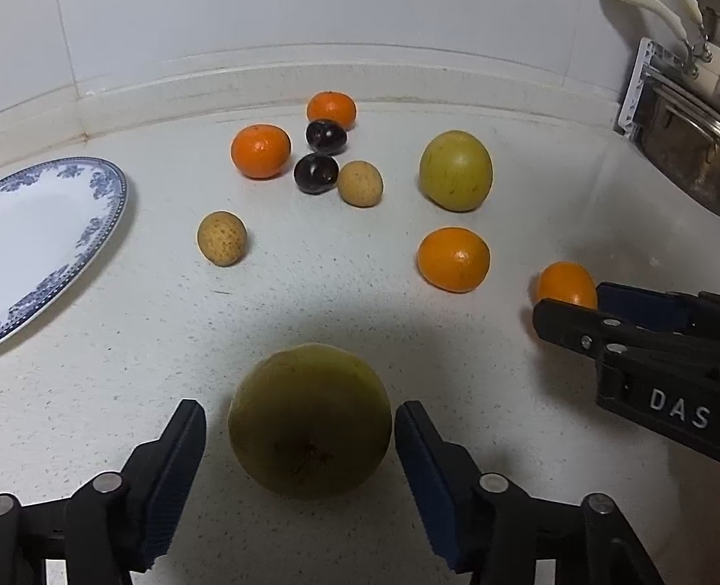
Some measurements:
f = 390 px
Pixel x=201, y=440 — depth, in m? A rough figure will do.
That's 0.10 meters.
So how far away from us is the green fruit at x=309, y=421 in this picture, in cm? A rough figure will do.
I'd estimate 10 centimeters.
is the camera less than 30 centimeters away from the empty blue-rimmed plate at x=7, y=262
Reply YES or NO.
YES.
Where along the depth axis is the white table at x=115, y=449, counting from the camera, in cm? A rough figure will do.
It's roughly 12 centimeters from the lens.
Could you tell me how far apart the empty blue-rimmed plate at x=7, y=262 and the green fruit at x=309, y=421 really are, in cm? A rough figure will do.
23 centimeters or so.
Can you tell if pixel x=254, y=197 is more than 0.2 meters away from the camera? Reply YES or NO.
YES.
